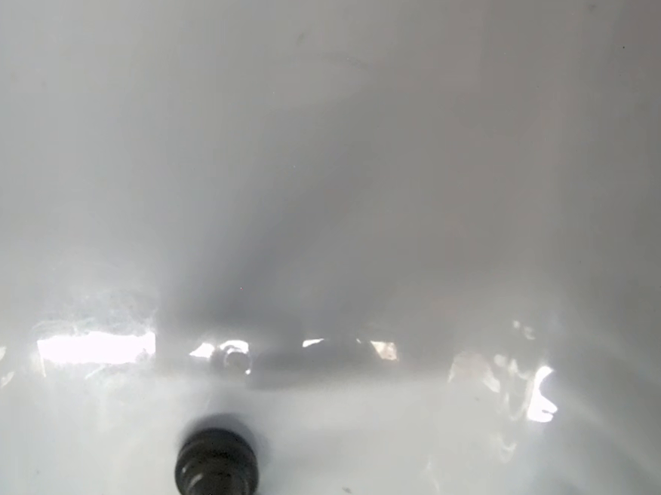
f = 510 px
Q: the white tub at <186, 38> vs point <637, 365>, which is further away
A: point <637, 365>
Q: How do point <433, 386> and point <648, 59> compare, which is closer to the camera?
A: point <648, 59>
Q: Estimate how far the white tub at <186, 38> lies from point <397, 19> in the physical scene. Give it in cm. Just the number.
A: 3.7
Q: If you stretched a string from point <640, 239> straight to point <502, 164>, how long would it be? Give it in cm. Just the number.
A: 2.6
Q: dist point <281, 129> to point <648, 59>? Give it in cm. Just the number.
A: 6.0
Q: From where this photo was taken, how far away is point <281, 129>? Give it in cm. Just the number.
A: 9.8
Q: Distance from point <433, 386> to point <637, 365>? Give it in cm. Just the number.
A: 3.5
